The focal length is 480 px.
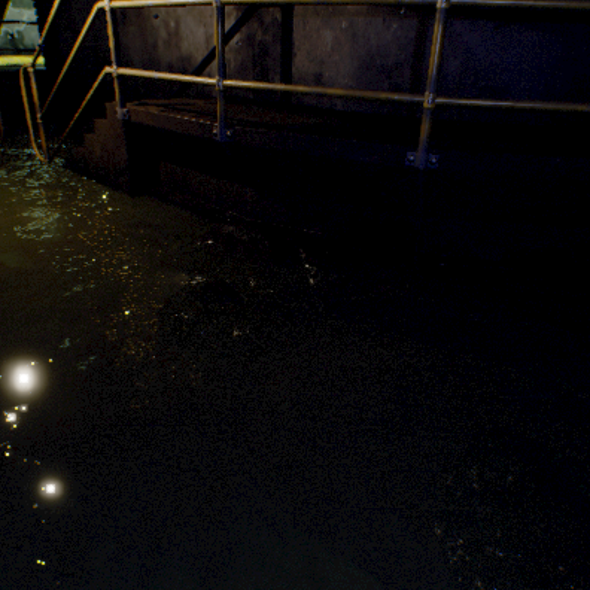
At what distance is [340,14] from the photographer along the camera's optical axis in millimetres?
3666

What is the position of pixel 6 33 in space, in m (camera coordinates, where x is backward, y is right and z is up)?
(-14.42, -9.01, 8.23)

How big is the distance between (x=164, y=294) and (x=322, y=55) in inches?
96.7

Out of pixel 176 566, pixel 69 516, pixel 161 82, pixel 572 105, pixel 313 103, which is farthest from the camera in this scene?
pixel 161 82

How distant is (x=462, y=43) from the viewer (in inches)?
133

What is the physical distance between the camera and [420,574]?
5.04ft

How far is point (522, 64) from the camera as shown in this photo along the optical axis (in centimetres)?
339

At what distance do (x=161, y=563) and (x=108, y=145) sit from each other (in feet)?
11.6

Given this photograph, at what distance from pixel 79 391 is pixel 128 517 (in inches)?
29.9

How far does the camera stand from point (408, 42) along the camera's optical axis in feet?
11.6

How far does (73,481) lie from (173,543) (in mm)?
470

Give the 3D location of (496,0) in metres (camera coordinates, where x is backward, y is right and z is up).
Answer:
(-2.13, 0.96, 1.40)

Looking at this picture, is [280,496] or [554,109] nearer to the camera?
[280,496]

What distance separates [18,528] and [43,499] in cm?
11

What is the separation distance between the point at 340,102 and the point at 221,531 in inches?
135

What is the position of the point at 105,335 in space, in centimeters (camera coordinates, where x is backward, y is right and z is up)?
(-263, -103, -21)

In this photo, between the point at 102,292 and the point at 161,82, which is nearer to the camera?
the point at 102,292

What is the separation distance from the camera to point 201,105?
3971mm

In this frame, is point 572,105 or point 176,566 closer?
point 176,566

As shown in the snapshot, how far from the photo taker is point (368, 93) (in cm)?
250

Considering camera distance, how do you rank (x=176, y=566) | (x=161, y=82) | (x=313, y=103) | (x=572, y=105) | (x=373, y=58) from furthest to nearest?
(x=161, y=82) → (x=313, y=103) → (x=373, y=58) → (x=572, y=105) → (x=176, y=566)

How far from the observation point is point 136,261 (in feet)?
11.4

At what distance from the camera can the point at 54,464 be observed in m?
1.87
